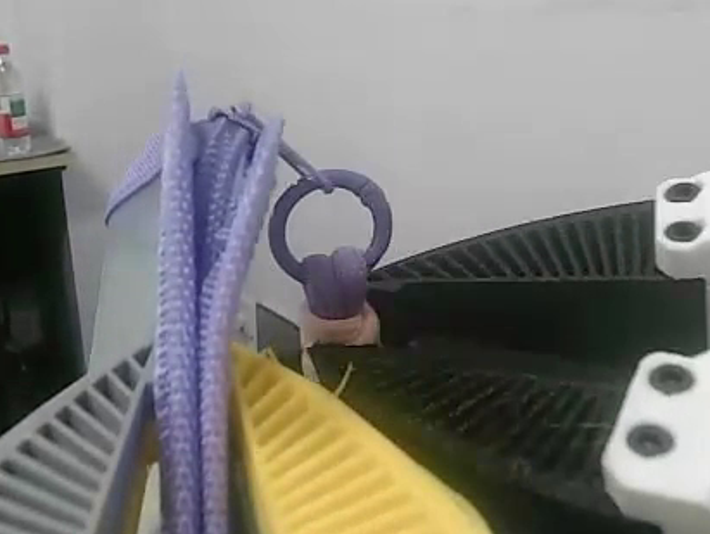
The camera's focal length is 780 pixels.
shallower of the point at (398, 114) and the point at (202, 37) = point at (398, 114)
depth to the point at (479, 26) (cm) = 87.8
measured distance the point at (30, 434) to the point at (101, 35) (cm) = 161.2
the point at (671, 113) observed depth (cm) = 74.6
dist the point at (398, 114) to the point at (202, 37) (cm) = 47.9
the point at (30, 434) depth (cm) = 9.5
the point at (185, 356) observed depth (cm) = 10.9
straight-line distance the point at (671, 113) to the point at (479, 26) (cm) = 23.5
